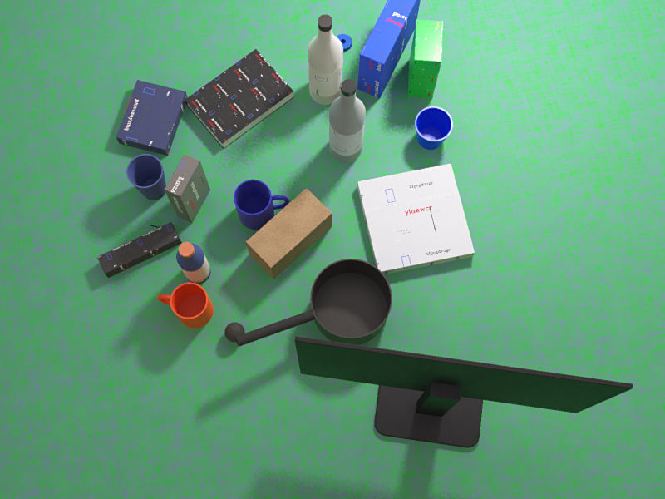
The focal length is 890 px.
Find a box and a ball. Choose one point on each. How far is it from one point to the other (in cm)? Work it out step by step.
Box: pixel (415, 219), depth ≈ 196.2 cm
Ball: pixel (233, 331), depth ≈ 187.5 cm
Offset in the image plane ≈ 45.7 cm
Depth offset = 196.2 − 187.5 = 8.7 cm
Distance = √(offset in the image plane² + depth offset²) = √(45.7² + 8.7²) = 46.5 cm
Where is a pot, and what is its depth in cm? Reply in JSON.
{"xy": [340, 304], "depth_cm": 193.2}
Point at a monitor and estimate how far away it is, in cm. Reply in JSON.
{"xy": [445, 388], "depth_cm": 160.5}
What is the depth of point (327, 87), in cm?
199.5
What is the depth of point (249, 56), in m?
2.076
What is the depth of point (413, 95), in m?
2.072
